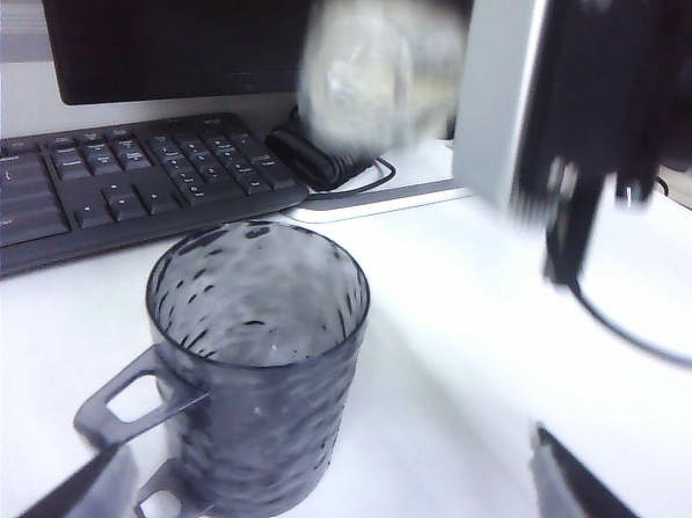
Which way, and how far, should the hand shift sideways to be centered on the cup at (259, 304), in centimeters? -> Roughly 4.6 cm to the left.
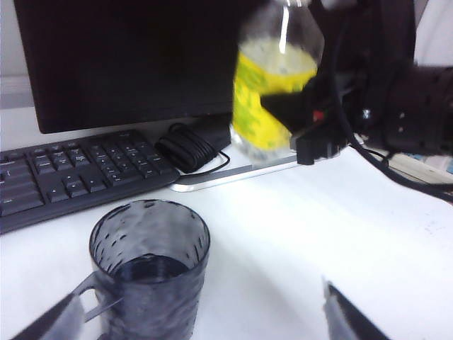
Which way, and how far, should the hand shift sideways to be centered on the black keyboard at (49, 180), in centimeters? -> Roughly 19.0 cm to the left.
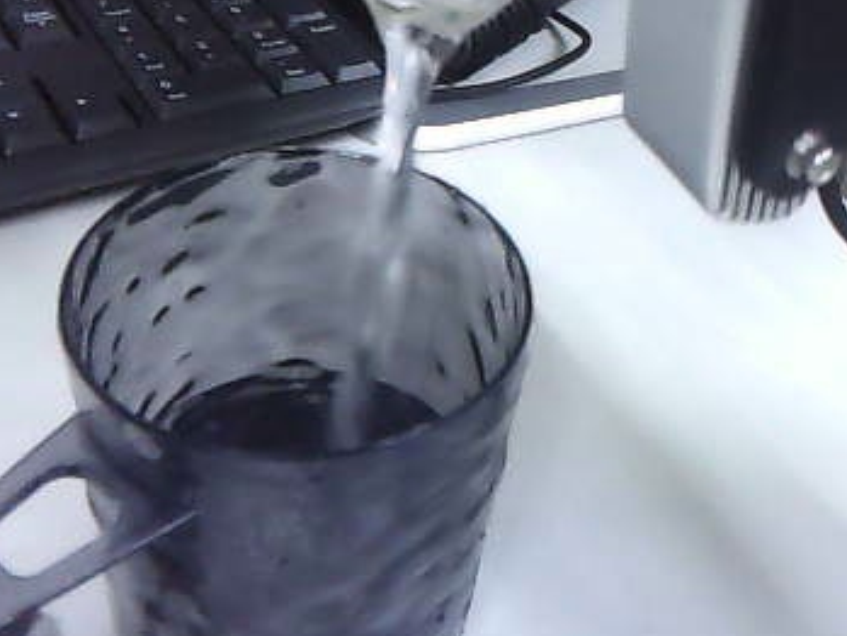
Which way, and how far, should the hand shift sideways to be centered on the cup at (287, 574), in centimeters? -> Roughly 3.7 cm to the left.
